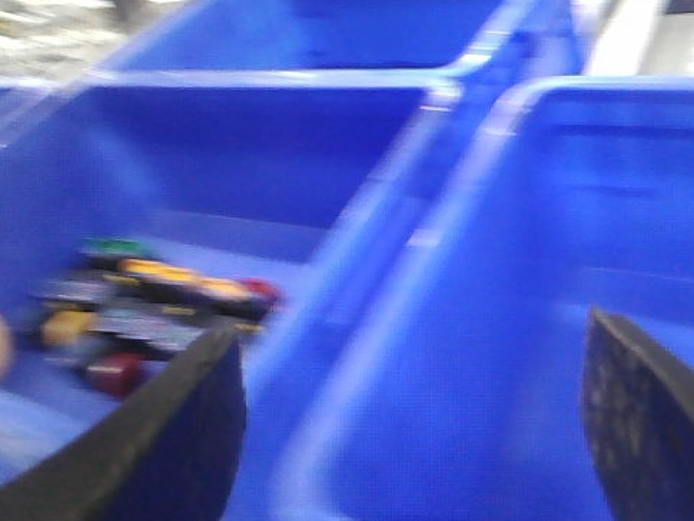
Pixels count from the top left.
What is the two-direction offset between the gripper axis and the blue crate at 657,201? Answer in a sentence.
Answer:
It's 17.0 cm right and 10.4 cm down in the gripper's frame.
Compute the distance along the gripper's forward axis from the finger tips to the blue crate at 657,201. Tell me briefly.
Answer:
About 33.0 cm along the axis.
